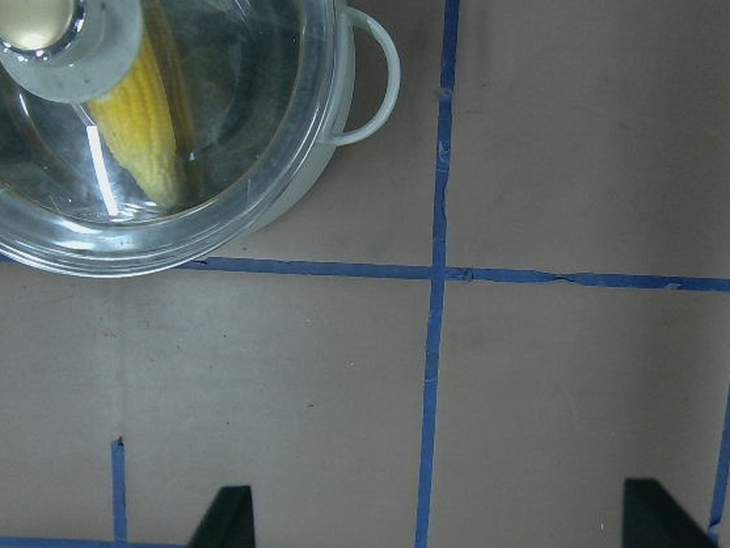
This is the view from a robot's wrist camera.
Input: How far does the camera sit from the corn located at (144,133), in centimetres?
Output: Around 35.6 centimetres.
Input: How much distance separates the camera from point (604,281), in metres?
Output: Its depth is about 0.454 metres.
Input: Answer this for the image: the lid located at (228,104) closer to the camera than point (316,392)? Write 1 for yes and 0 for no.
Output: 1
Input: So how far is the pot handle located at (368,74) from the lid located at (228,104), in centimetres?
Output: approx 10.1 centimetres
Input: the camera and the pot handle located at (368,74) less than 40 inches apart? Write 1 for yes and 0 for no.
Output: 1
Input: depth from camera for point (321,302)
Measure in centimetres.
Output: Maybe 46.7 centimetres.
